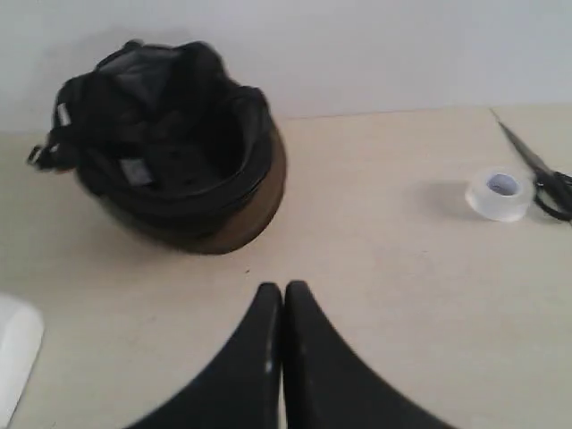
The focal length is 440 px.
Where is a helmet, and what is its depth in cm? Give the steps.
Pixel: (171, 147)
Edge pixels: (123, 223), (222, 64)
Span in the image = sqrt((222 - 123)**2 + (223 - 64)**2) = 187 px
Real span ~ 23.0 cm
Distance from the camera = focal length * real span / span in the image = 440 * 23.0 / 187 = 54.1 cm
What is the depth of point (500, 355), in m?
0.433
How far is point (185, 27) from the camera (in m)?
0.606
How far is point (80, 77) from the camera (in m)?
0.500
